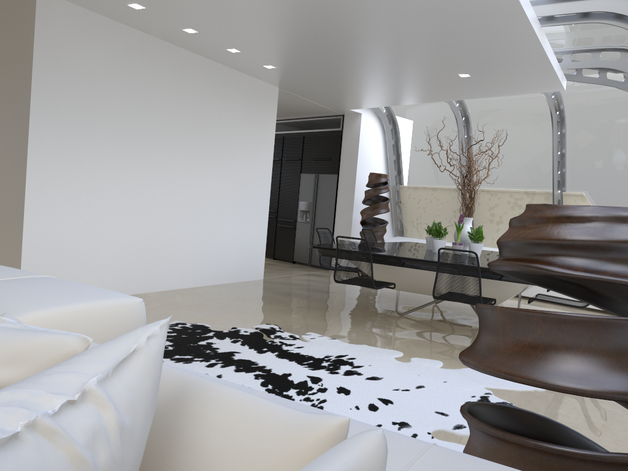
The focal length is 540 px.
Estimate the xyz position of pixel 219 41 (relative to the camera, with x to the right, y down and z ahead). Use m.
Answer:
(-1.04, -2.15, 6.03)

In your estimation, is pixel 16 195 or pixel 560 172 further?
pixel 560 172

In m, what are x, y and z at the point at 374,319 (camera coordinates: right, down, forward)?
(0.66, 0.92, 5.91)

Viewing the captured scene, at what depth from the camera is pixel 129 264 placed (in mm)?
6092

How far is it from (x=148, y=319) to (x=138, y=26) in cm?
307

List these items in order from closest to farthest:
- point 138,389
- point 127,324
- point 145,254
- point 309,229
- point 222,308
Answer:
point 138,389 < point 127,324 < point 222,308 < point 145,254 < point 309,229

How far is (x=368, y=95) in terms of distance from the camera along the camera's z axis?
26.9 ft

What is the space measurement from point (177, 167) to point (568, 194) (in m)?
5.79

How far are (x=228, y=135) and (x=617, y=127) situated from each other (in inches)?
214

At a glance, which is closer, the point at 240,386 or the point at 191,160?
the point at 240,386

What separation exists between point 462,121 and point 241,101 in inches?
151

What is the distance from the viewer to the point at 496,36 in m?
5.10

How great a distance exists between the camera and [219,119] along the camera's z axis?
7120mm

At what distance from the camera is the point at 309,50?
609 centimetres

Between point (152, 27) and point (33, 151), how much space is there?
182cm

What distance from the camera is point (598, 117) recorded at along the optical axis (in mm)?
7785

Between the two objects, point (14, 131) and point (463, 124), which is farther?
point (463, 124)

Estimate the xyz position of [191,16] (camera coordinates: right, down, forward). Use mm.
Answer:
(-1185, -2123, 5267)

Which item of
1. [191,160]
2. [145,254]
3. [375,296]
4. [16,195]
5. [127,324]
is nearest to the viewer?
[127,324]

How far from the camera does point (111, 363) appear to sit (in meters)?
0.71

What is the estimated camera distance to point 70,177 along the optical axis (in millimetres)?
5354

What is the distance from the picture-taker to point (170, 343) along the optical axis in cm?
422

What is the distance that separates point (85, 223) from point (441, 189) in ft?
20.9
